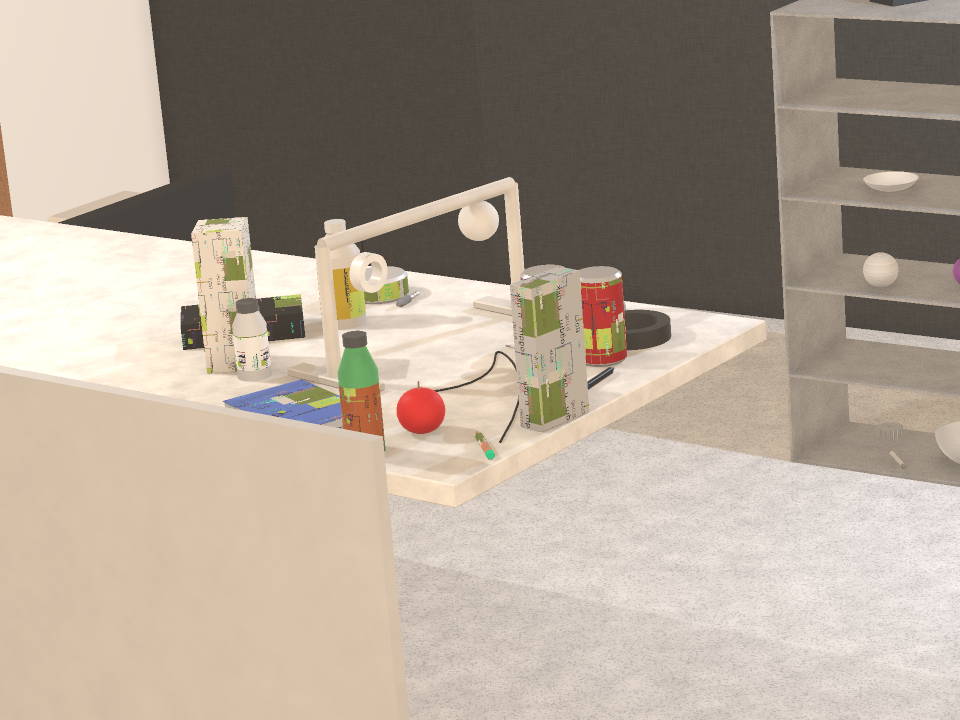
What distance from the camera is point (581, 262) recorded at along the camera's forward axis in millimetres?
6534

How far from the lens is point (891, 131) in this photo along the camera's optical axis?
595.7 centimetres

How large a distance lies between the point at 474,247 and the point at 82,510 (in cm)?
334.5

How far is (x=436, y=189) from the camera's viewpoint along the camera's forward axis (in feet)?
22.037

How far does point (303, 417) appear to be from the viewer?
11.399ft

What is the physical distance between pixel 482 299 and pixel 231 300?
1.340 ft

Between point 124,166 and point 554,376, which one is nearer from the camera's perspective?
point 554,376

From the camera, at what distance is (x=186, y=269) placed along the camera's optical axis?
13.912 feet

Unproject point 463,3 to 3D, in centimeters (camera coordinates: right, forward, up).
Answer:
(-3.9, 650.4, 84.9)

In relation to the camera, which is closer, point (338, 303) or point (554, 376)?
point (554, 376)

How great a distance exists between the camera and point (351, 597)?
3.178 metres

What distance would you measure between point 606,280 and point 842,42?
99.61 inches

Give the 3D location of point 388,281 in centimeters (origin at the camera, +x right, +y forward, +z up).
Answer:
(-13.3, 396.9, 11.4)

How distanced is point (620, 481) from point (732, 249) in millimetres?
1104

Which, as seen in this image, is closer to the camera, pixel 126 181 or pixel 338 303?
pixel 338 303

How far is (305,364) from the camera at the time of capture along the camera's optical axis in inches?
145.25

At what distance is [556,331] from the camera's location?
11.079 ft

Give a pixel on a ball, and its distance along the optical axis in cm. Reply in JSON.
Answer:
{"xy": [478, 221], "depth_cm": 375.6}
